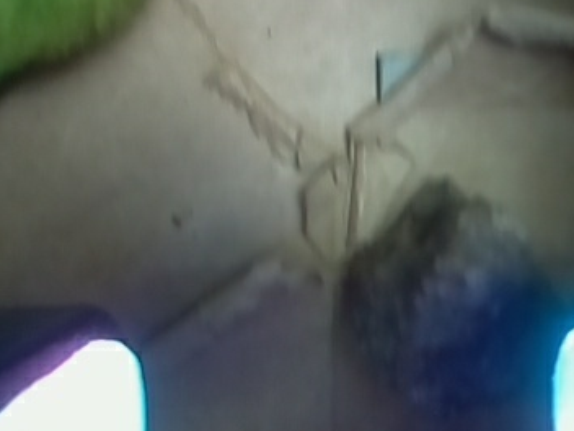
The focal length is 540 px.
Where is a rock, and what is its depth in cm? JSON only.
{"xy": [445, 304], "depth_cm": 8.5}
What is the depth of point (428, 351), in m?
0.09
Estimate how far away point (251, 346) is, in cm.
9.6
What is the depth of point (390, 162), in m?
0.10
